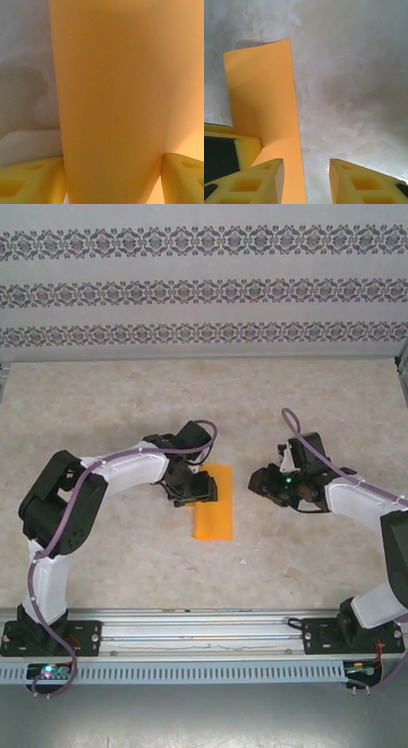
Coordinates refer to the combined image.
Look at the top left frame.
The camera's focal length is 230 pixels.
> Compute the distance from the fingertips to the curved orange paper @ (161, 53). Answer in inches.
1.9 inches
